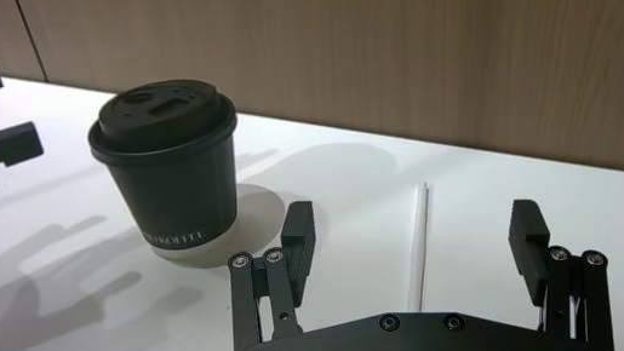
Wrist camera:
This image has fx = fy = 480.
required jaw opening for the cup - 7.7 cm
length (the cup) - 11.7 cm
the cup distance from viewpoint - 27.4 cm
